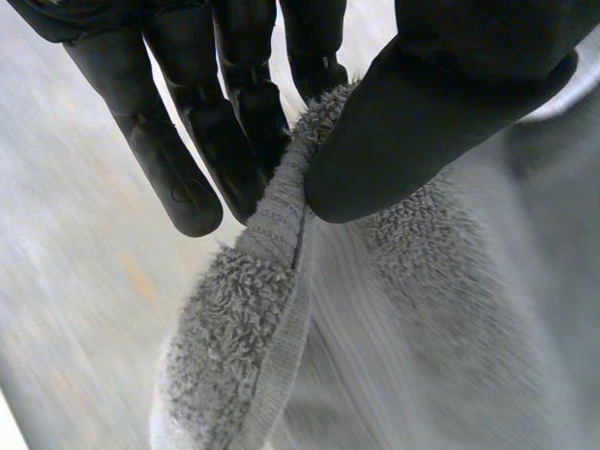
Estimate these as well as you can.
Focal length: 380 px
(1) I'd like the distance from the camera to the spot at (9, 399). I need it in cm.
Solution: 51.8 centimetres.
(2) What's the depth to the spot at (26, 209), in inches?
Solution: 23.5 inches.
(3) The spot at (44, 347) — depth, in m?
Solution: 0.539 metres.
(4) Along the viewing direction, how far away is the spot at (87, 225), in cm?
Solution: 59.1 centimetres.
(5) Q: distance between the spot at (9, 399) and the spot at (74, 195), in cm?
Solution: 30.4 centimetres.
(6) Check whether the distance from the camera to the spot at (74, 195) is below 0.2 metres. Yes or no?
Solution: No.
